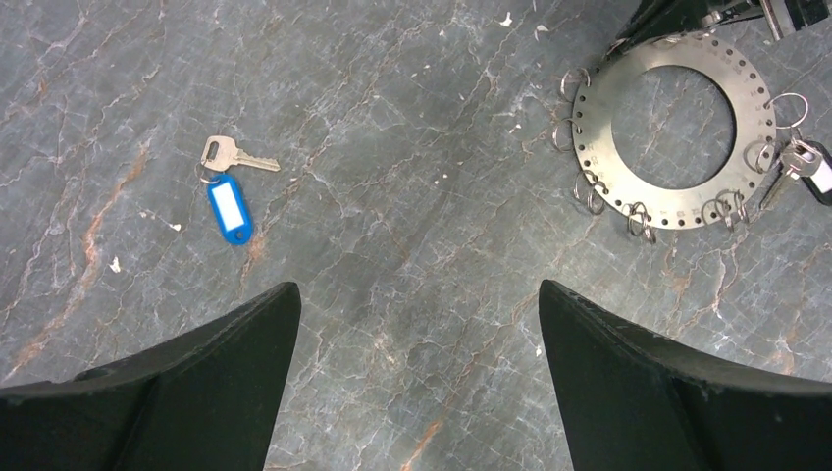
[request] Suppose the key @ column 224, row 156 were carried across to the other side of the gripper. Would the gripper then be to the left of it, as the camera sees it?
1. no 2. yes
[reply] 2.
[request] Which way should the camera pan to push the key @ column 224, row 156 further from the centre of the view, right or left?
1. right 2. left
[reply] 1.
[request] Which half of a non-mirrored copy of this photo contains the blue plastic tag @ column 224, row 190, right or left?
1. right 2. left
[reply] 2.
